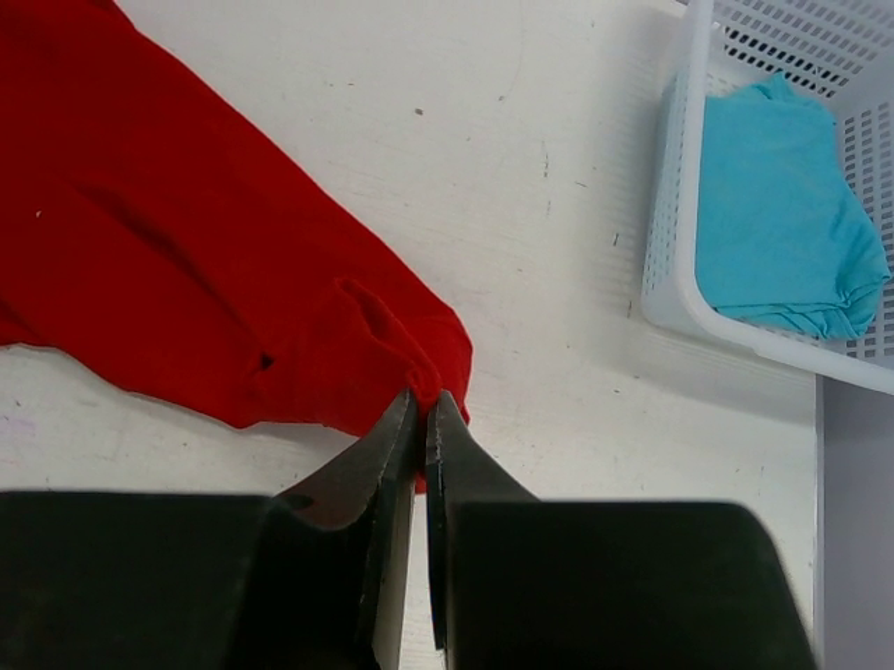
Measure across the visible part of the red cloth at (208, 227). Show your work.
Actual size ~ 17.7 cm
Edge pixels: (88, 365), (277, 149)
Size in pixels = sqrt((277 - 88)**2 + (365 - 149)**2) = 287 px
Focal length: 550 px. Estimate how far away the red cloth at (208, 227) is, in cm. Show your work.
Distance from the camera = focal length * actual size / size in pixels = 550 * 17.7 / 287 = 33.9 cm
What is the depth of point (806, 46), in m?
0.504
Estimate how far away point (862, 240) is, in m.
0.471
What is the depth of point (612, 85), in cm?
48.5
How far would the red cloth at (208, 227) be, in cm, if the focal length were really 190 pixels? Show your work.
Distance from the camera = focal length * actual size / size in pixels = 190 * 17.7 / 287 = 11.7 cm
